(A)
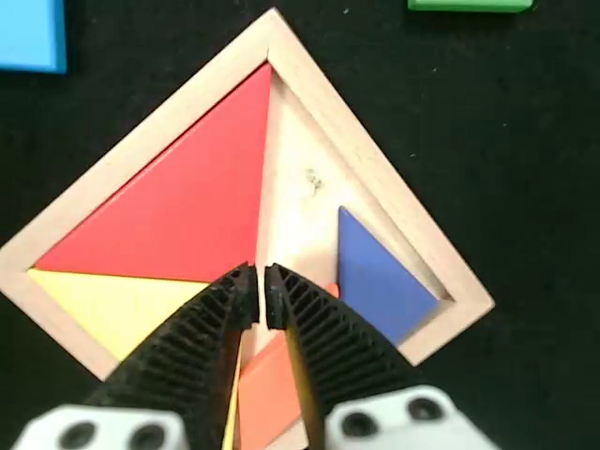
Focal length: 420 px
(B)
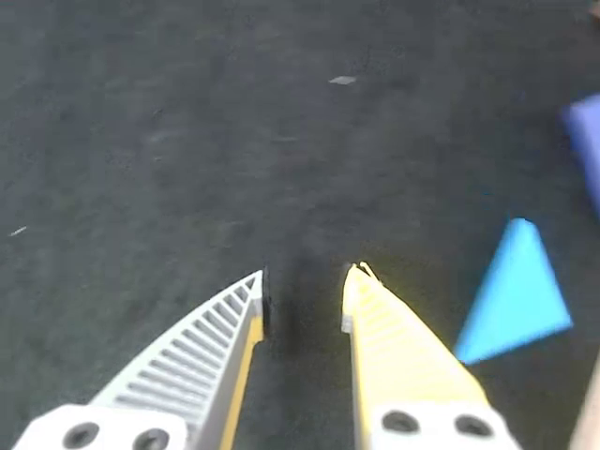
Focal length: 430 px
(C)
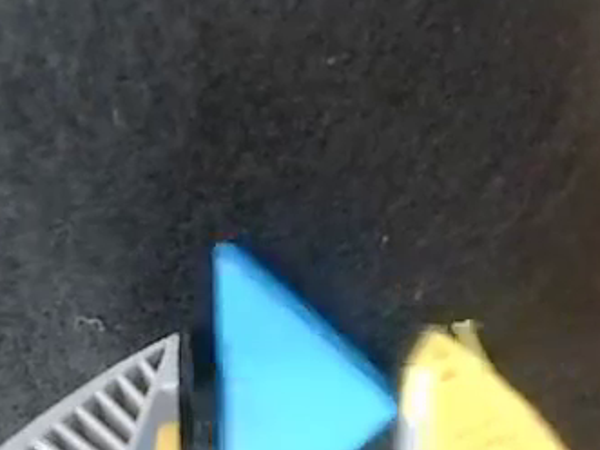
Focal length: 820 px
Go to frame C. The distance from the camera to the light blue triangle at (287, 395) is 0.113 m.
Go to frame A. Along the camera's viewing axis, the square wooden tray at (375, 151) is 0.136 m out.
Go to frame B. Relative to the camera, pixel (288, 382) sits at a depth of 0.138 m.
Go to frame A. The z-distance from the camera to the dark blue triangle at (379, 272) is 0.147 m.
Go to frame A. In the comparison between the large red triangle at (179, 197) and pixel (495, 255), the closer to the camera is the large red triangle at (179, 197).
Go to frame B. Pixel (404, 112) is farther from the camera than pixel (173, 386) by 0.053 m.
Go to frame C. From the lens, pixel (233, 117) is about 0.108 m away.
